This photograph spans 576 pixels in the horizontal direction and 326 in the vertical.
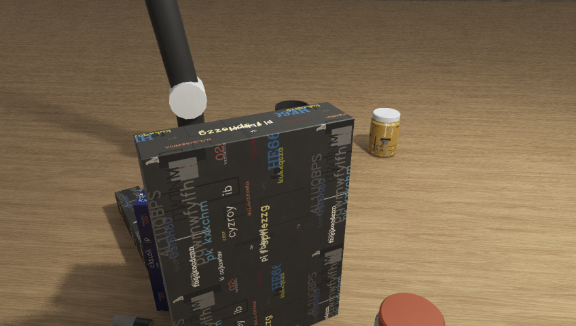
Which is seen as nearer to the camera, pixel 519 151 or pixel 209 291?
pixel 209 291

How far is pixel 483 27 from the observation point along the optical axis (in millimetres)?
2430

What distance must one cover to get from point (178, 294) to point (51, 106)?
1075 millimetres

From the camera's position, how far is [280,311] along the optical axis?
47.0 cm

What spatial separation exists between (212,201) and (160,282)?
20.7cm

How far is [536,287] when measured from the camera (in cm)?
56.4

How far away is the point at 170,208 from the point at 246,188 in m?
0.070

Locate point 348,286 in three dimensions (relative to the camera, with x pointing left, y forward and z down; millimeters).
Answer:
(-87, 567, 177)

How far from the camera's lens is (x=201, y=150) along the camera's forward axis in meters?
0.334

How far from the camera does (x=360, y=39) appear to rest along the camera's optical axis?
2.126 m

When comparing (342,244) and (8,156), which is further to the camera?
(8,156)

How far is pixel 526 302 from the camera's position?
0.541m

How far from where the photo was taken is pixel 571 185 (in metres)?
0.807

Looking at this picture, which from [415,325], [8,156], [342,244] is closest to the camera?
[415,325]

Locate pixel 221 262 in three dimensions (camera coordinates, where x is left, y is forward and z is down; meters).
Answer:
(0.067, 0.397, 0.100)

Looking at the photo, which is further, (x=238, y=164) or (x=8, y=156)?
(x=8, y=156)

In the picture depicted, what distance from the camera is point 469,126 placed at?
3.529 feet

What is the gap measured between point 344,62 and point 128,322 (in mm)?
1423

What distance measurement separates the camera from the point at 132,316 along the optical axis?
50.5 centimetres

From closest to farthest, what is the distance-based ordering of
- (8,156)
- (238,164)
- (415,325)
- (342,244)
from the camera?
(238,164) < (415,325) < (342,244) < (8,156)

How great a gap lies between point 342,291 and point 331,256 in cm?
11.9

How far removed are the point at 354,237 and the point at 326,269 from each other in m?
0.202

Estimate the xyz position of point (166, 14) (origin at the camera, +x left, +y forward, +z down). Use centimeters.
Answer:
(21.5, 70.1, -26.3)
